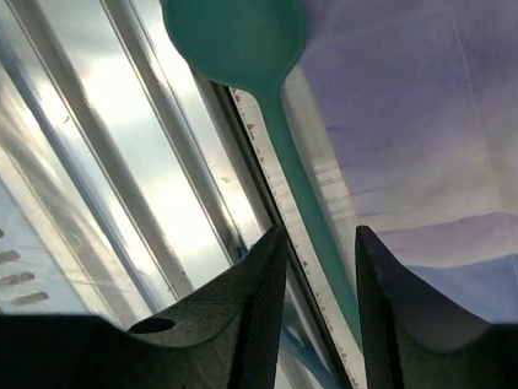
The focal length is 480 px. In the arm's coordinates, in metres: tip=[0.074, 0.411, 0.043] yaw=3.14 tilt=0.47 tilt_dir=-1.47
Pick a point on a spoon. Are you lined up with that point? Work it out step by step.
Spoon: at (233, 14)
Spot straight below the gripper: (323, 192)
Error right in the image ≈ -0.027 m
Error up in the image ≈ 0.063 m
Image right, in the arm's axes = (cos(yaw), sin(yaw)) = (cos(3.14), sin(3.14)) = (-1.000, 0.002)
Image up, in the arm's axes = (-sin(yaw), cos(yaw)) = (-0.002, -1.000)
Move = error right * image right + error up * image up = -0.027 * (-1.000, 0.002) + 0.063 * (-0.002, -1.000) = (0.027, -0.063) m
New position = tip + move = (0.074, 0.411) + (0.027, -0.063) = (0.101, 0.348) m
Length of the move = sqrt(0.027^2 + (-0.063)^2) = 0.069 m
Lined up (within 0.02 m)? 0.069 >= 0.02, so no
